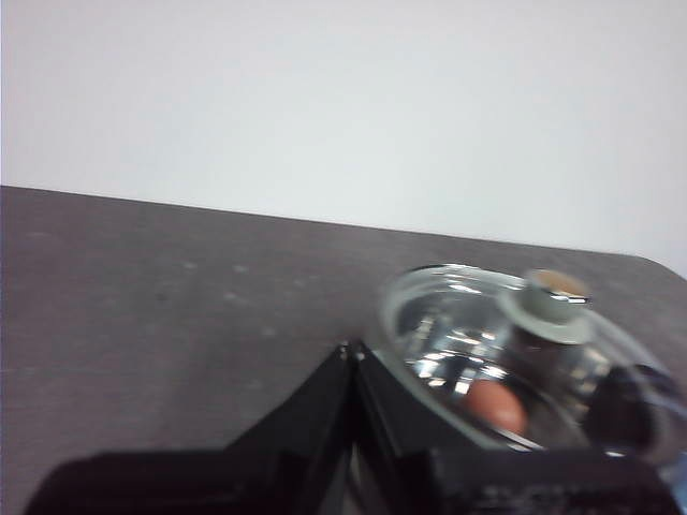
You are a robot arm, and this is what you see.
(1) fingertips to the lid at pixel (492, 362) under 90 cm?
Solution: yep
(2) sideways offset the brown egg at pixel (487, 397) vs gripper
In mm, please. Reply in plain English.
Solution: I need to move sideways to line up with the brown egg at pixel (487, 397), and the move is 111 mm to the right.
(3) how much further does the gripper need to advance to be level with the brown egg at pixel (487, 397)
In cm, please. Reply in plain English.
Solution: Projected onto the approach axis, the distance from the fingertips to the brown egg at pixel (487, 397) comes to 22 cm.
